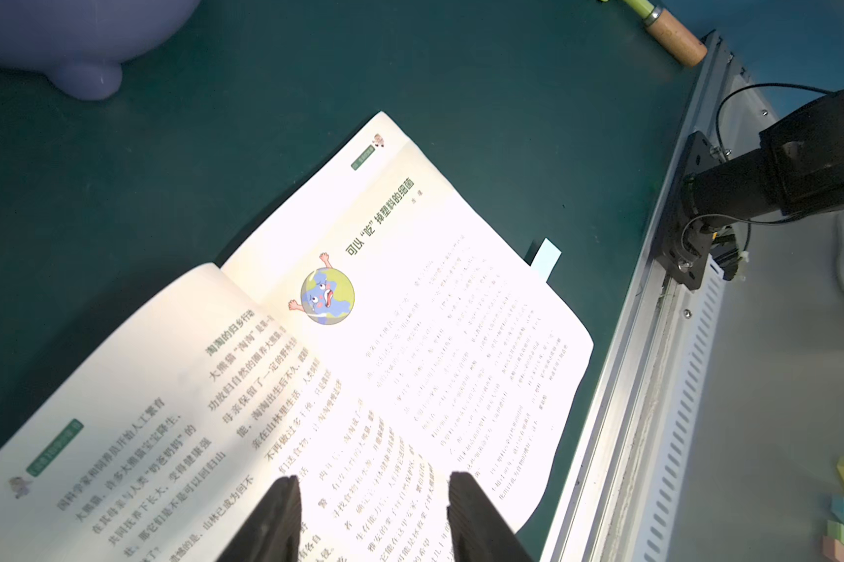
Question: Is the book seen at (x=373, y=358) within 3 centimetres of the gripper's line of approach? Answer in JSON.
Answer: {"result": false}

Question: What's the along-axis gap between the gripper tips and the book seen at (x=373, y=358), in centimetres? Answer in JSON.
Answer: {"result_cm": 10.3}

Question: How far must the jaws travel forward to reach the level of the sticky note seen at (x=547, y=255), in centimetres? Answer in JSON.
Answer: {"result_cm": 20.0}

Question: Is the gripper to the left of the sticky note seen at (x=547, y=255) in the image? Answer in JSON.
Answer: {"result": true}

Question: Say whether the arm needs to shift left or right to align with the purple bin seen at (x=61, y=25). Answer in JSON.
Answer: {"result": "left"}

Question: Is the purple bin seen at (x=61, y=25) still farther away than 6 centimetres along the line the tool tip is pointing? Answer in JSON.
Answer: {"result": true}

